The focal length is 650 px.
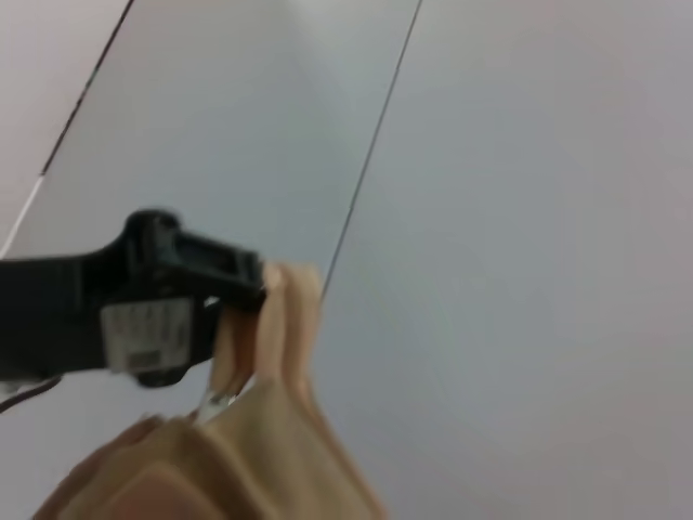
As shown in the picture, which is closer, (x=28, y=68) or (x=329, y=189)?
(x=329, y=189)

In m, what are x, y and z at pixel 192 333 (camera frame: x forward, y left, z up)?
(0.259, 0.064, -0.028)

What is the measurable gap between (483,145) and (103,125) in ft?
1.508

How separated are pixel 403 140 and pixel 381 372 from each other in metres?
0.229

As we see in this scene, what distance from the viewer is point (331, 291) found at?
58.1 cm

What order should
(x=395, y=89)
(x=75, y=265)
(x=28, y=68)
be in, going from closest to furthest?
(x=75, y=265)
(x=395, y=89)
(x=28, y=68)

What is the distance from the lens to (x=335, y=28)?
727 mm

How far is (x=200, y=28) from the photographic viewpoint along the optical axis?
31.67 inches

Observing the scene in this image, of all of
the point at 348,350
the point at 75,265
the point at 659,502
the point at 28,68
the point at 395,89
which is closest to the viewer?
the point at 75,265

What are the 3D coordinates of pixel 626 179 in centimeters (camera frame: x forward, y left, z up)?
(53.6, -22.1, 6.7)

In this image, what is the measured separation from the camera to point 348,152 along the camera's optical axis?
0.645m

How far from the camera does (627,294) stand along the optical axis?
494 millimetres

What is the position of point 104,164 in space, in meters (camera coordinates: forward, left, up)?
(0.755, 0.285, 0.111)

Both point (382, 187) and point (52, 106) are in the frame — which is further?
point (52, 106)

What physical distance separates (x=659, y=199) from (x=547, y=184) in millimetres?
87

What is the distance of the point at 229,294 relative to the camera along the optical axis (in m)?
0.249

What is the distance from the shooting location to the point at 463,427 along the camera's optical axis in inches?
19.35

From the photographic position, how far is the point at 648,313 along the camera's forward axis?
0.483 metres

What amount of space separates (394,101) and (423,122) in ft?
0.148

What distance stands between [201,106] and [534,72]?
36.3cm

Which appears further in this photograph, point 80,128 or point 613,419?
point 80,128

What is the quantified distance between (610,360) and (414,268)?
0.172m

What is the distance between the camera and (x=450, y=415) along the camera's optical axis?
1.635ft
